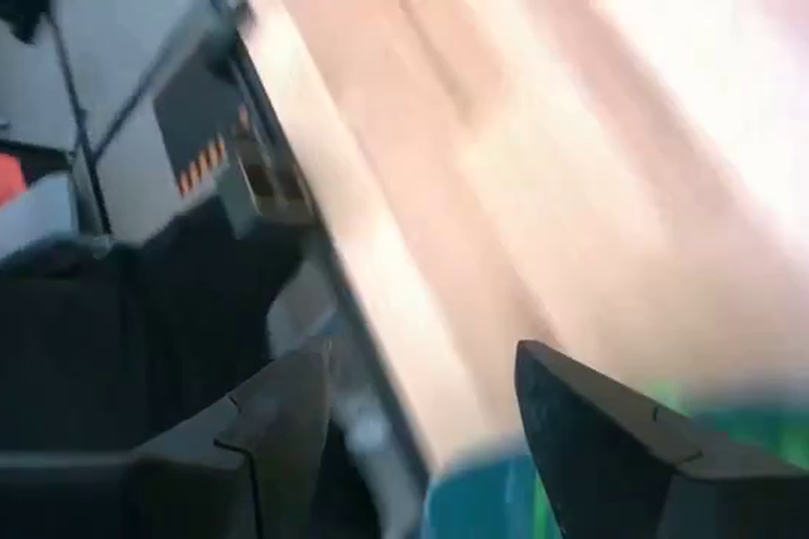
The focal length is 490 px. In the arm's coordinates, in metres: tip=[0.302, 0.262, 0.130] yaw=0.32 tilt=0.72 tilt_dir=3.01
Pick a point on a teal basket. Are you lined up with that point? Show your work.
Teal basket: at (478, 499)
Where the gripper would land if it went straight down: (595, 298)
Error right in the image ≈ -0.037 m
Error up in the image ≈ -0.090 m
Image right, in the arm's axes = (cos(yaw), sin(yaw)) = (cos(0.32), sin(0.32)) = (0.949, 0.315)
Image up, in the arm's axes = (-sin(yaw), cos(yaw)) = (-0.315, 0.949)
Move = error right * image right + error up * image up = -0.037 * (0.949, 0.315) + (-0.090) * (-0.315, 0.949) = (-0.007, -0.097) m
Goal = tip + move = (0.302, 0.262) + (-0.007, -0.097) = (0.295, 0.165) m
Distance to move = sqrt((-0.007)^2 + (-0.097)^2) = 0.097 m
Lined up (within 0.02 m)? 0.097 >= 0.02, so no
